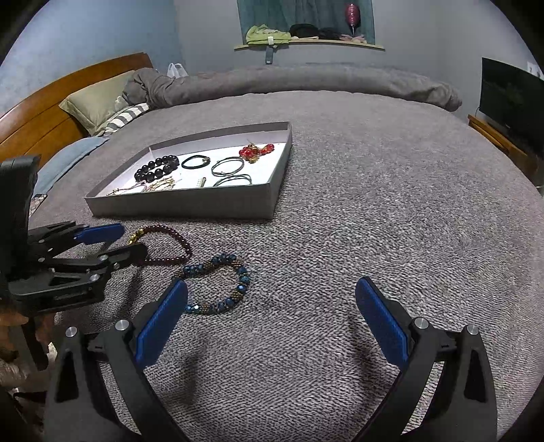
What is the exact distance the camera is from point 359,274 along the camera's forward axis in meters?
0.140

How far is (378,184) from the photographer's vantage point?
199mm

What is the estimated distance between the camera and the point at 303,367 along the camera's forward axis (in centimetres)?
10.7

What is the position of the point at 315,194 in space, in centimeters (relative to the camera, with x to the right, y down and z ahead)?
(4.4, -2.7, 19.8)

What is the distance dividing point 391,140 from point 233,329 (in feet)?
1.183

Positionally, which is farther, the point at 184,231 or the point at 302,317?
the point at 184,231

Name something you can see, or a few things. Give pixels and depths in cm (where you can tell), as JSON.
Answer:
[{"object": "grey box lid tray", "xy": [190, 204], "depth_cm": 18.2}, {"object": "blue bead bracelet", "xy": [218, 286]}]

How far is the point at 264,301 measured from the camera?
143mm

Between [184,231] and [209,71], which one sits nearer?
[184,231]

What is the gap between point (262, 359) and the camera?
11.4 cm

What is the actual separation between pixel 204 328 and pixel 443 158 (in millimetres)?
386

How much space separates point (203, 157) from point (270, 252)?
0.232 m

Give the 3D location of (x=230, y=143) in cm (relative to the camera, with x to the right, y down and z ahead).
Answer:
(-6.6, -13.4, 33.1)

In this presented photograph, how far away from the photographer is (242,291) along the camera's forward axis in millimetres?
146

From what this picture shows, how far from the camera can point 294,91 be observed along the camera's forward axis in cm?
69.3

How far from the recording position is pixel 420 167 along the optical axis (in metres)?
0.221

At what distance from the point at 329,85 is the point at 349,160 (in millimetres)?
631

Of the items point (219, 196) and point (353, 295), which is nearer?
point (353, 295)
